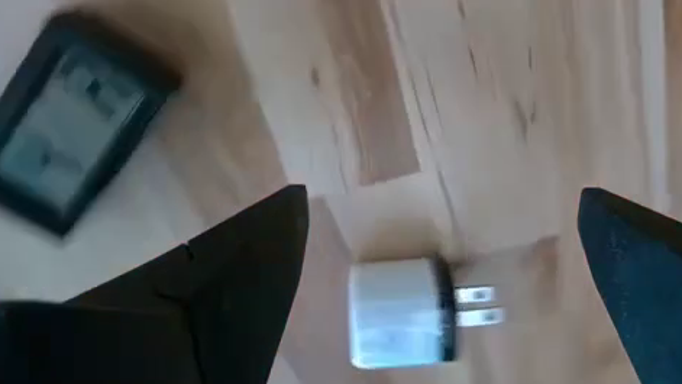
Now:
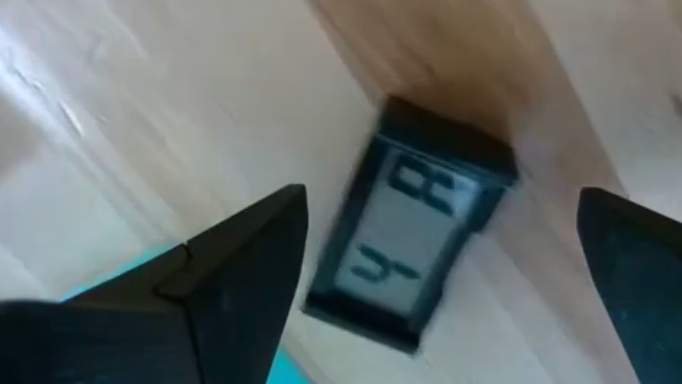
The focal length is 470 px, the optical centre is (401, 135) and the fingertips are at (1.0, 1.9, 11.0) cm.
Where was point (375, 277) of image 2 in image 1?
[36, 165]
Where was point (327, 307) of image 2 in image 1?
out of view
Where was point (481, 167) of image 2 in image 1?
[143, 81]
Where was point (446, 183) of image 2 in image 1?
[113, 90]
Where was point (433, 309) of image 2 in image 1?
[88, 203]
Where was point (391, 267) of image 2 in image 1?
[53, 156]
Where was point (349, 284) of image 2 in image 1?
[9, 171]
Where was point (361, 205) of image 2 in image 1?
[33, 95]
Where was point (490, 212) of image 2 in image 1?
[148, 120]
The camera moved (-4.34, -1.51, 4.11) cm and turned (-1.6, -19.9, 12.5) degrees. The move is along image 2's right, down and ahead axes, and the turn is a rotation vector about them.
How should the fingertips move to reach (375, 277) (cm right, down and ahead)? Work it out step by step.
Match in image 1: (36, 165)
Lens distortion: small
Corrected for the turn = (36, 165) rotated by (1.6, 19.9, -12.5) degrees = (259, 197)
Disparity in x = 259 - 375 = -116 px
Pixels from centre = 259 - 401 = -142 px
Depth = (focal length * move right - pixels from centre * move ahead) / disparity = (470 * (-4.34) - (-142) * 4.11) / (-116) = (-2039.8 - (-583.62)) / (-116) = -1456.18 / (-116) = 12.6 cm
Right of the camera = (x - centre x) * depth / focal length = (375 - 401) * 12.6 / 470 = -0.7 cm
Down from the camera = (y - centre y) * depth / focal length = (277 - 135) * 12.6 / 470 = 3.8 cm
Offset = (right, down, depth) - fingertips = (-0.7, 3.8, 12.6) - (1.0, 1.9, 11.0) = (-1.7, 1.9, 1.6) cm
Would closing now pinch that exact spot? no
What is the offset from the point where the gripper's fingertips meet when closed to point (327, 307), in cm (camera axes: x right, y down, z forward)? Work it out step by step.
Match in image 1: out of view, so can't triangulate
Estimated depth ~ 12.6 cm
Right of the camera = (x - centre x) * depth / focal length = (327 - 401) * 12.6 / 470 = -2.0 cm
Down from the camera = (y - centre y) * depth / focal length = (307 - 135) * 12.6 / 470 = 4.6 cm
Offset = (right, down, depth) - fingertips = (-2.0, 4.6, 12.6) - (1.0, 1.9, 11.0) = (-3.0, 2.7, 1.6) cm
Would closing now pinch that exact spot? no
